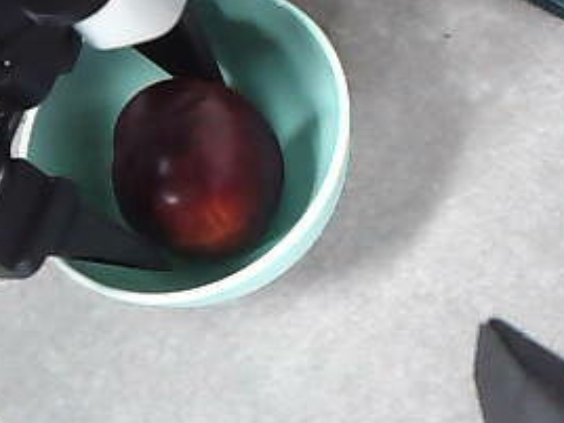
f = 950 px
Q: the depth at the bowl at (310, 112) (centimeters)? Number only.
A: 34.8
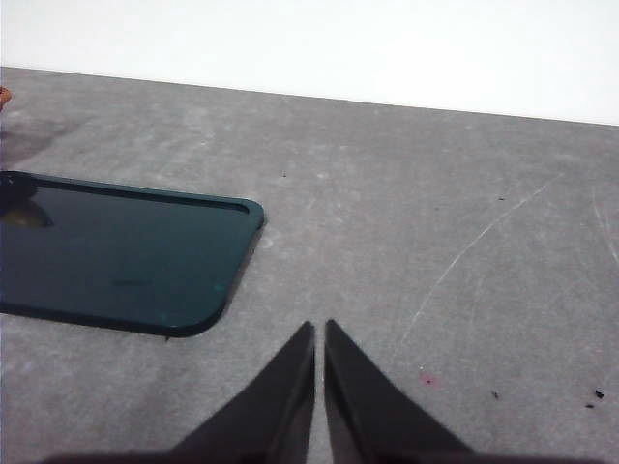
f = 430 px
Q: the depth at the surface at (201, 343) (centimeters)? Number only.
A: 26.5
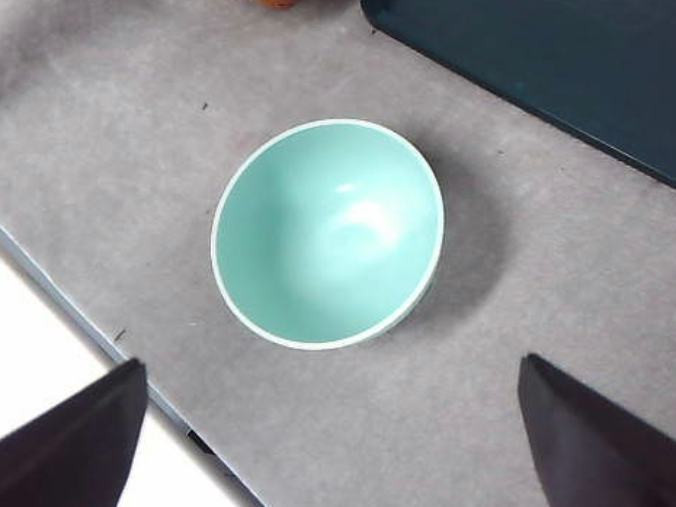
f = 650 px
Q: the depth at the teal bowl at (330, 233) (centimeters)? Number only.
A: 38.1
